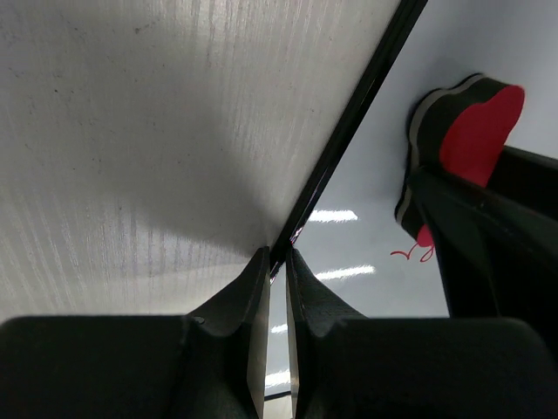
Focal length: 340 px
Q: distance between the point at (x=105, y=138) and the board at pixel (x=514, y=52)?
0.143 m.
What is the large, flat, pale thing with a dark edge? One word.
Board
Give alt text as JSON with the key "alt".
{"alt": "Black gripper fingers at the black edge of a pale board, with a red and black object on the right."}
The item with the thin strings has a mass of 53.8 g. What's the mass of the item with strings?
Its mass is 53.8 g.
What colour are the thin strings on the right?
Red
